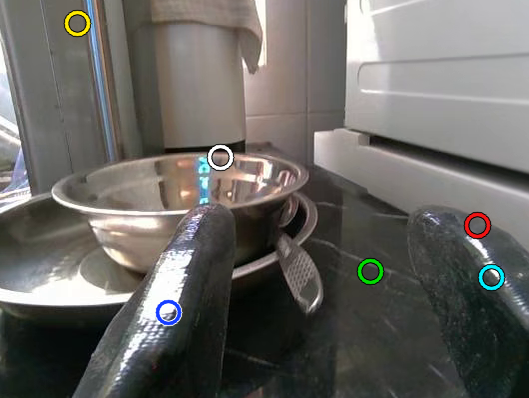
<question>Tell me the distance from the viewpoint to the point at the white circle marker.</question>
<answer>29.4 centimeters</answer>
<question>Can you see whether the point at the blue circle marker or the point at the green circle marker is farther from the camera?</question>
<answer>The point at the green circle marker</answer>
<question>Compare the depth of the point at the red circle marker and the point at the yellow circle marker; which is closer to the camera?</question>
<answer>The point at the red circle marker</answer>
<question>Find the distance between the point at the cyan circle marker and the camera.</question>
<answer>6.6 centimeters</answer>
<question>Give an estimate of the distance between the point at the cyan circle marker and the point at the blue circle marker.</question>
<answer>5.3 centimeters</answer>
